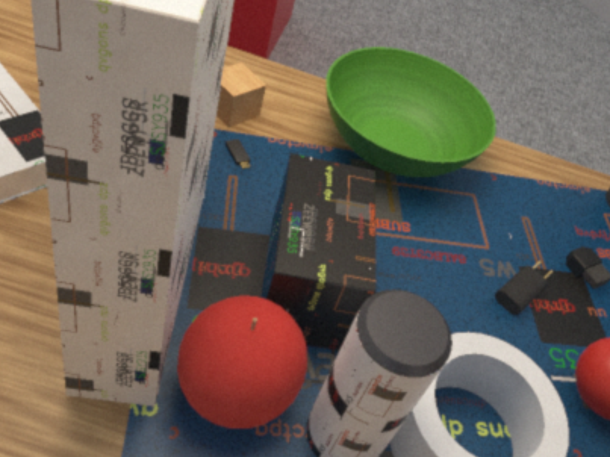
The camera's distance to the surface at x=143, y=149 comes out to 10.3 inches.
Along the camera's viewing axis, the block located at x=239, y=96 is 23.4 inches out.
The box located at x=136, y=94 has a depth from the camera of 9.5 inches.
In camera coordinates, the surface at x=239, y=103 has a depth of 23.7 inches.
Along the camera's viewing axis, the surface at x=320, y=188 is 18.8 inches out.
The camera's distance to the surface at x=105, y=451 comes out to 16.0 inches.
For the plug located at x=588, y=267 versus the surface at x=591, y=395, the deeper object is the plug located at x=588, y=267.
